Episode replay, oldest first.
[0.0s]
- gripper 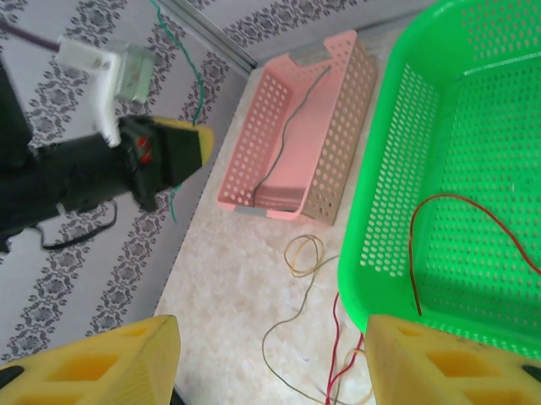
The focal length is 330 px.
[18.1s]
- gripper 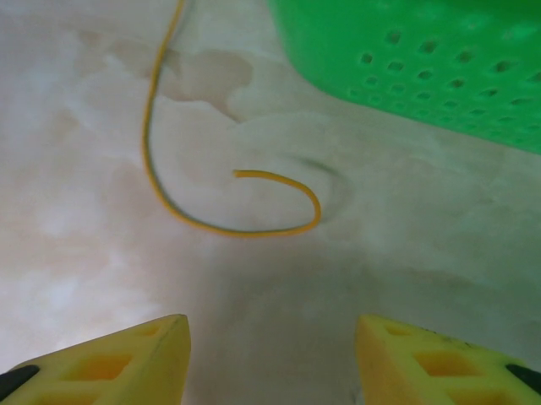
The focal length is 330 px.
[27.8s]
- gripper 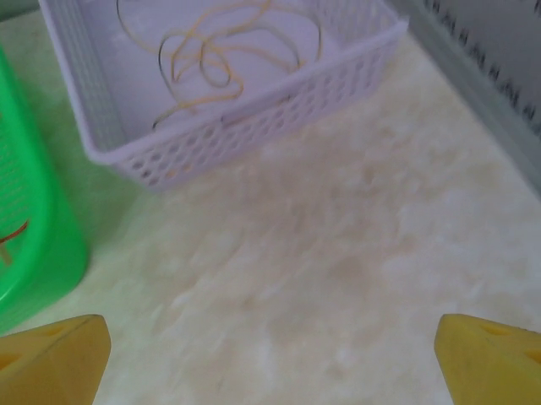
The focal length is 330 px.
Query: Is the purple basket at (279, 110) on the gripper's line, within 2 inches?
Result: Yep.
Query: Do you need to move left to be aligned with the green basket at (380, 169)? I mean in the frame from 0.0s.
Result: Nope.
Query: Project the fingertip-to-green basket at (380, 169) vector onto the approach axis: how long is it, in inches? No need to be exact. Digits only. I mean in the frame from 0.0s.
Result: 11
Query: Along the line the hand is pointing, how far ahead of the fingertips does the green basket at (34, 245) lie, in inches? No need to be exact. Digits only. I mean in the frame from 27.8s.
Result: 3
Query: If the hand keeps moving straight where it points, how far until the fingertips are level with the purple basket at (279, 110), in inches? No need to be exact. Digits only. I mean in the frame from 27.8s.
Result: 8
